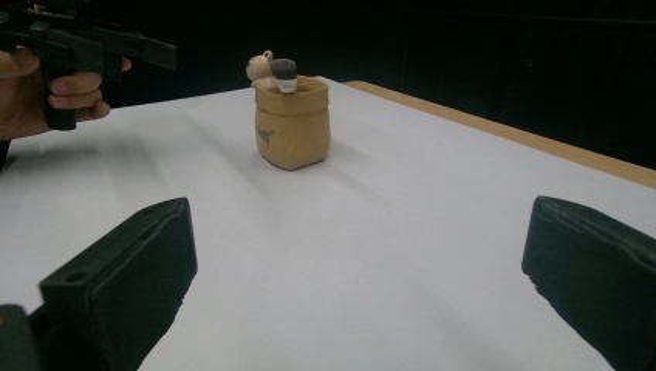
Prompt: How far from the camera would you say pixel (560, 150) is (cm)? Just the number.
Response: 41.8

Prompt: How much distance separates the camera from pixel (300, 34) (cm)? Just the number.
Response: 114.1

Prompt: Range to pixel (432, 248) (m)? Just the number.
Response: 0.239

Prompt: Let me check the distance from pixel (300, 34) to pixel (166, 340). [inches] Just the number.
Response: 44.7

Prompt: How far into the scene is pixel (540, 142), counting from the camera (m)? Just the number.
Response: 0.442

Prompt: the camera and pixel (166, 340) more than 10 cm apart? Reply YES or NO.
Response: YES.

